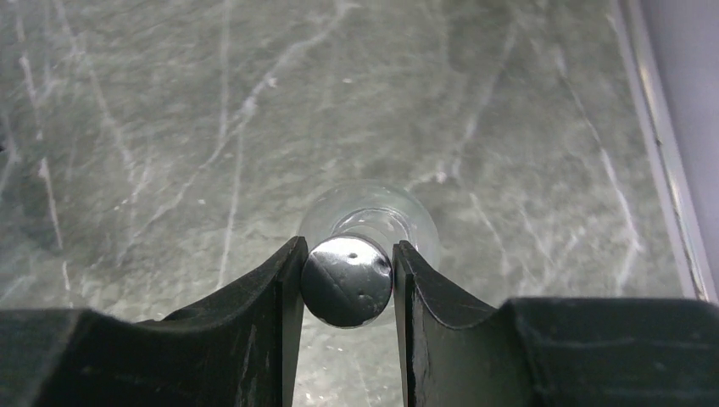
Give the depth of the spot at pixel (604, 334) relative to the camera. Give it in m. Number only.
Answer: 0.032
Depth reading at the spot at pixel (338, 293) in m? Number only.
Answer: 0.127
Need depth of the spot at pixel (644, 254) from the camera. Give it in m. Number only.
Answer: 0.344
The spot at pixel (498, 384) — depth in m? Number only.
Answer: 0.039
Estimate depth: the spot at pixel (220, 55). Give it in m. Number only.
Answer: 0.378
Please report the distance between the lens and the spot at pixel (353, 368). Give it in m. Number only.
Answer: 0.359
Tell me the distance between the camera and the spot at pixel (261, 339). Give it in m. Number only.
Answer: 0.079
